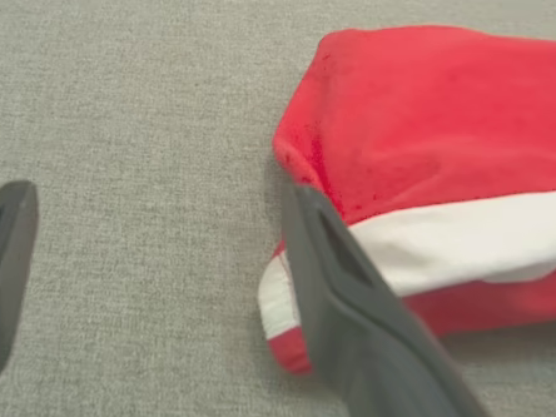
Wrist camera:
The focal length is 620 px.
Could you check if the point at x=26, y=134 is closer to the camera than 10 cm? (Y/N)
N.

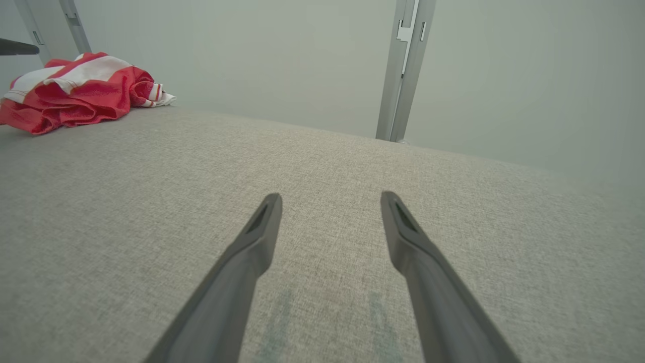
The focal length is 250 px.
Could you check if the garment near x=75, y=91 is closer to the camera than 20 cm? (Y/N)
N.

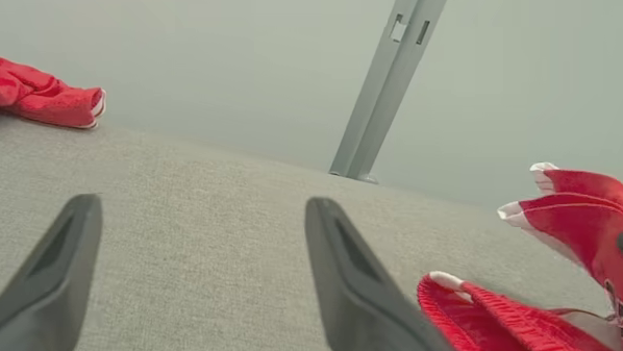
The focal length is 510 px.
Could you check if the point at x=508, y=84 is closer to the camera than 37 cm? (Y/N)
N.

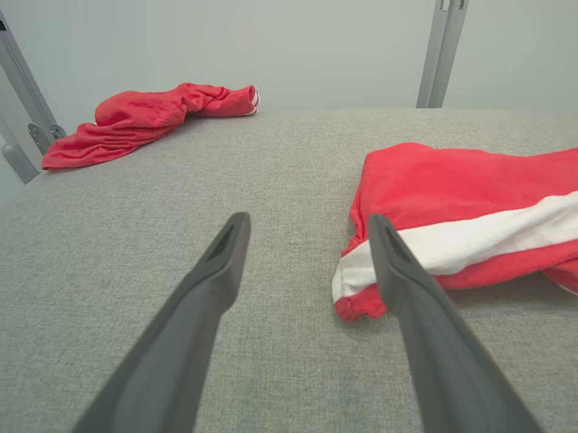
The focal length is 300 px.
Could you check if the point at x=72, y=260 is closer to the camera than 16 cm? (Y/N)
N.

